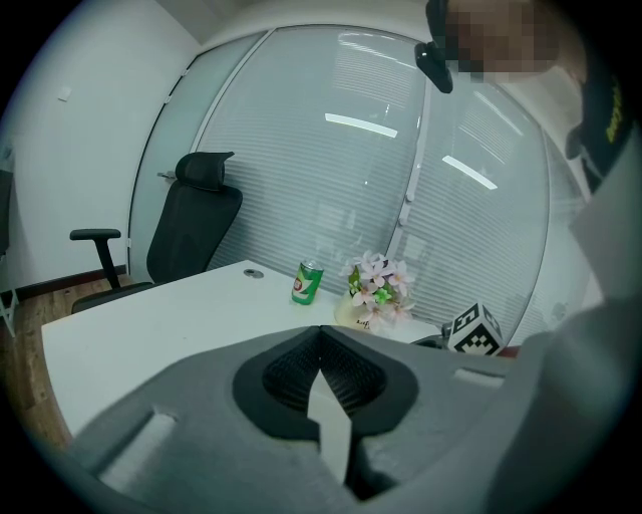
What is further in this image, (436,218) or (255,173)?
(255,173)

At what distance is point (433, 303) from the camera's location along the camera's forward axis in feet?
1.82

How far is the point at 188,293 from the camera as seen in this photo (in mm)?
259

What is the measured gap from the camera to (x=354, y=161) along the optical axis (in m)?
0.54

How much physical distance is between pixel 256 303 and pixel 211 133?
0.95m

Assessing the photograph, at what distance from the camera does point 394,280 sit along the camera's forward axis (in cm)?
29.4

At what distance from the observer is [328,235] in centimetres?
59.1

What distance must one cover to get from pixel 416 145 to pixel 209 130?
1058 mm

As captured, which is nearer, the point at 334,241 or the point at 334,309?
the point at 334,309

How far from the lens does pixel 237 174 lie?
609mm

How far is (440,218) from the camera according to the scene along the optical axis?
0.51m

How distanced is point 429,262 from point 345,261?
35.1cm

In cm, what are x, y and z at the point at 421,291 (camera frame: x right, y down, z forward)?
(42.5, 15.7, 55.8)

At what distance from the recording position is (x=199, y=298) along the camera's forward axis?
0.864 feet

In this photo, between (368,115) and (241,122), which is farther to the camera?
(241,122)

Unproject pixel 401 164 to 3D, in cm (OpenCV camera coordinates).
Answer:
(32.5, -36.1, 51.2)

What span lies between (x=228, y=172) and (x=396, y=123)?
2.607ft
